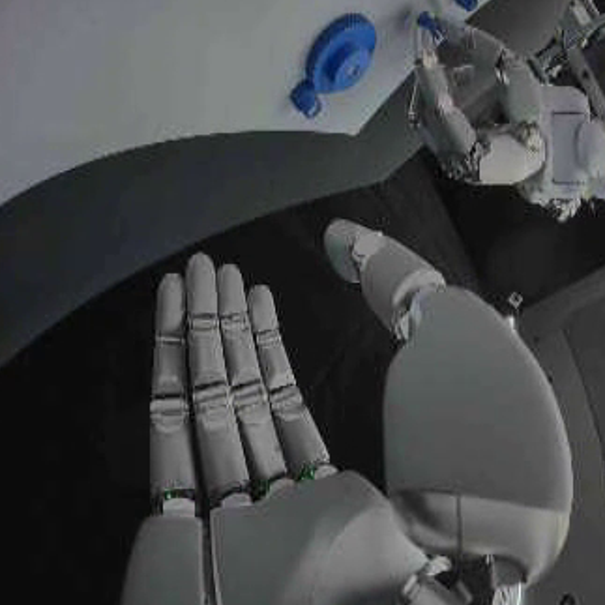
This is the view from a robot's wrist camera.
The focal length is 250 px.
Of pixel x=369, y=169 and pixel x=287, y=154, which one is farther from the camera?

Pixel x=369, y=169

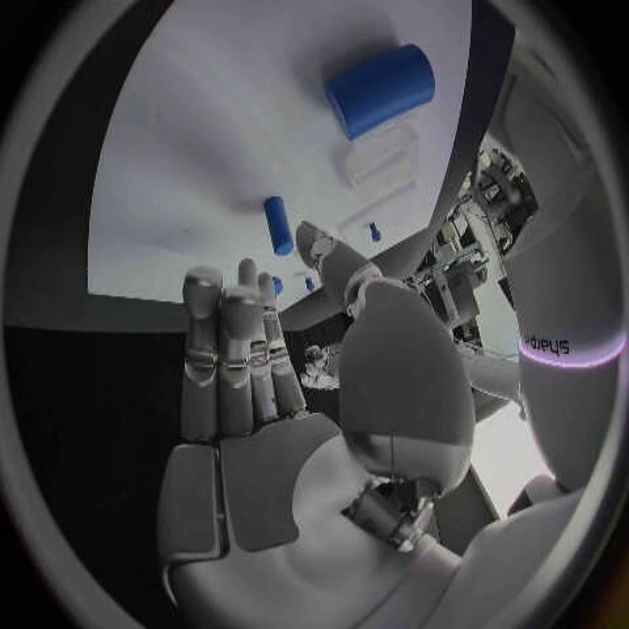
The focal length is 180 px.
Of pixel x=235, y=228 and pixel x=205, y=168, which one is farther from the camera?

Pixel x=235, y=228

